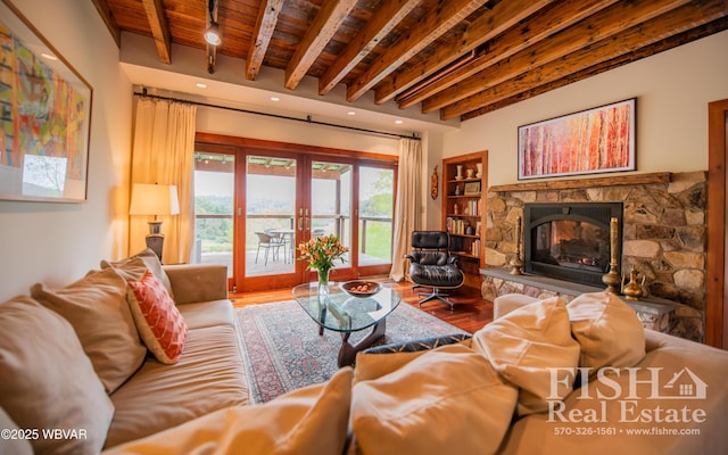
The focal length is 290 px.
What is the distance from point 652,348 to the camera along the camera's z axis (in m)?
1.10

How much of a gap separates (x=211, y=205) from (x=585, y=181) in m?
4.39

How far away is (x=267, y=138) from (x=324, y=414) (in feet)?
13.0

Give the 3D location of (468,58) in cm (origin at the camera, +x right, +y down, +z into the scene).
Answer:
(103, -167, 286)

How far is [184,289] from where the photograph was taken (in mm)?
2223

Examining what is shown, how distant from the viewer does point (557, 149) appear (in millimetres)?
3350

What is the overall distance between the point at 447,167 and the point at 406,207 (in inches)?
39.7

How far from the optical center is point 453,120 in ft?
15.0

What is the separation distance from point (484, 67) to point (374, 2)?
4.25 feet

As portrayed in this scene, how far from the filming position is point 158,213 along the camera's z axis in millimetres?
2836

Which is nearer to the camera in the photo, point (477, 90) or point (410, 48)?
point (410, 48)

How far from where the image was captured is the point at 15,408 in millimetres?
671

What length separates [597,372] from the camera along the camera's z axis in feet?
2.85

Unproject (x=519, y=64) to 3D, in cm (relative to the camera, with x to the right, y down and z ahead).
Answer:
(160, -168, 297)

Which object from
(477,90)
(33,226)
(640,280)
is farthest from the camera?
(477,90)

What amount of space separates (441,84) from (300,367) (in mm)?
3304

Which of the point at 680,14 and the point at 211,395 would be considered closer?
the point at 211,395

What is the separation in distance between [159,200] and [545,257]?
4.34 m

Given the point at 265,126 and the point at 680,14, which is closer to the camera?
the point at 680,14

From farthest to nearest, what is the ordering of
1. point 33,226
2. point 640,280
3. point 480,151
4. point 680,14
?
point 480,151 > point 640,280 > point 680,14 > point 33,226

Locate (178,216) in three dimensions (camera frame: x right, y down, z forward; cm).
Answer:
(-219, -13, 340)

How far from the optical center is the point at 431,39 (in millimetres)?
2469

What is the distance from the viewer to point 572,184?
3166 millimetres
